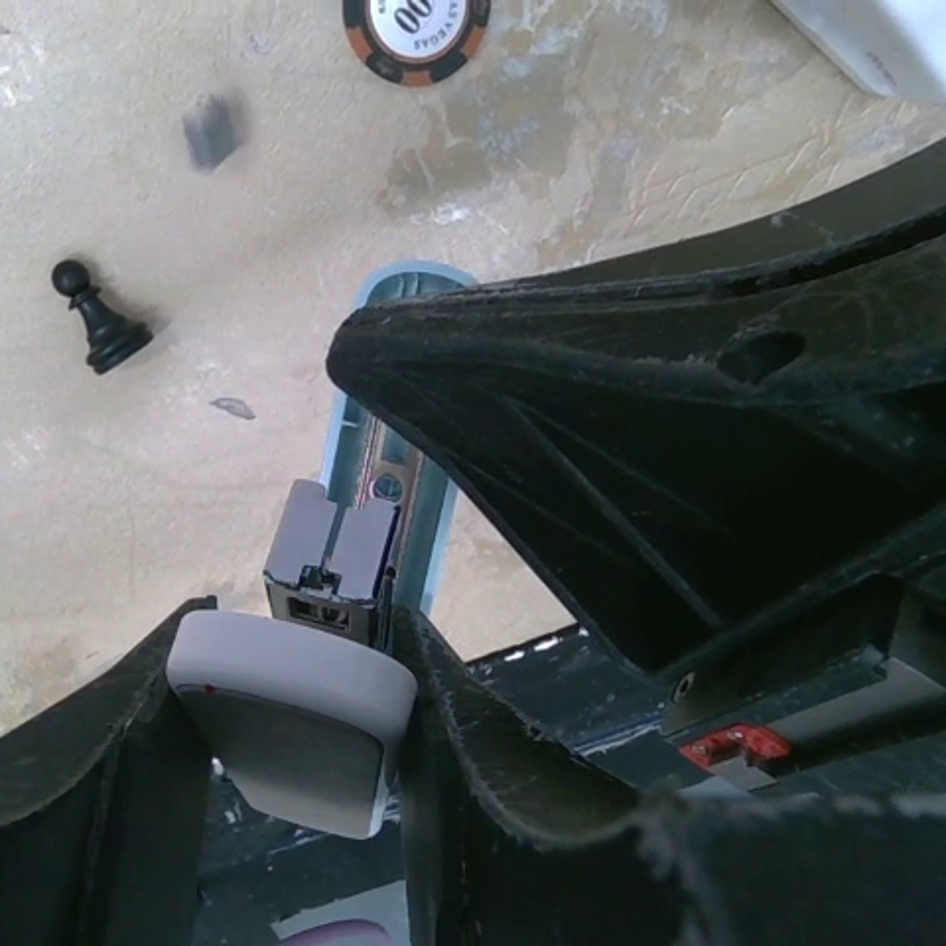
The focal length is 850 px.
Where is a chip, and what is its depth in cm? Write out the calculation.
Pixel: (428, 54)
Edge pixels: (351, 43), (479, 43)
Size in pixels = 479 - 351 = 128 px
Real size ~ 3.5 cm
Depth = focal length * real size / size in pixels = 850 * 3.5 / 128 = 23.2 cm
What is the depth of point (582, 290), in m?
0.124
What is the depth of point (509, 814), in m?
0.062
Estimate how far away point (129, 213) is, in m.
0.243
